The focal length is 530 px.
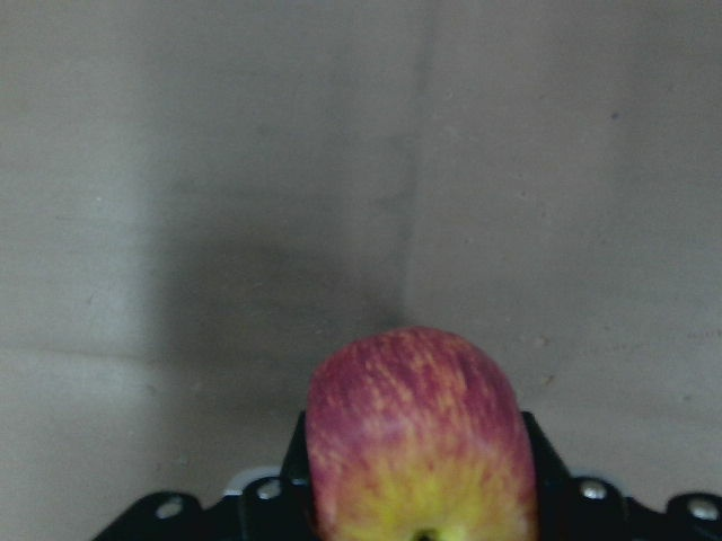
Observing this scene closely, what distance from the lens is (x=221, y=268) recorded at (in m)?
0.18

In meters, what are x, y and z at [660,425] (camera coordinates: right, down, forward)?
(0.102, 0.055, 0.184)

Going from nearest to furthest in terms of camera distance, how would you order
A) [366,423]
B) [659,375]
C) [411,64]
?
[366,423]
[411,64]
[659,375]

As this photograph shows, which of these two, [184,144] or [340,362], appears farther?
[184,144]

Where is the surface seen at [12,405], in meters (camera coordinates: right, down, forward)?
(-0.131, 0.050, 0.191)

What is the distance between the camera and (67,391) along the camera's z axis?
7.46 inches

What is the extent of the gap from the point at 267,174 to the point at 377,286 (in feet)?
0.17

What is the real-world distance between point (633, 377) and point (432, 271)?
79mm

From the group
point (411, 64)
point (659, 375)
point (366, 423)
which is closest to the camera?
point (366, 423)

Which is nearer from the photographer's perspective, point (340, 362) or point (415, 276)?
point (340, 362)

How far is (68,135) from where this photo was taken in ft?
0.55

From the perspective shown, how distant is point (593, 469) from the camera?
0.618 ft

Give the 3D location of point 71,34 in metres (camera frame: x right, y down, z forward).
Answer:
(-0.092, -0.073, 0.161)

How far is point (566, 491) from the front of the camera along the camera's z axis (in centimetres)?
10.5

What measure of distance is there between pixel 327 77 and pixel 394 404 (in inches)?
3.98

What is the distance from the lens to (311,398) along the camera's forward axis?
131 millimetres

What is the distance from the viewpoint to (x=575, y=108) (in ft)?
0.53

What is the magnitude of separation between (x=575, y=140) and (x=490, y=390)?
0.286 ft

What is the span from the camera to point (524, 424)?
12.5 centimetres

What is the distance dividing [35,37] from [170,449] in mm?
145

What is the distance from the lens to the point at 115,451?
0.637ft

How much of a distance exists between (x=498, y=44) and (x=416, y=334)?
91mm
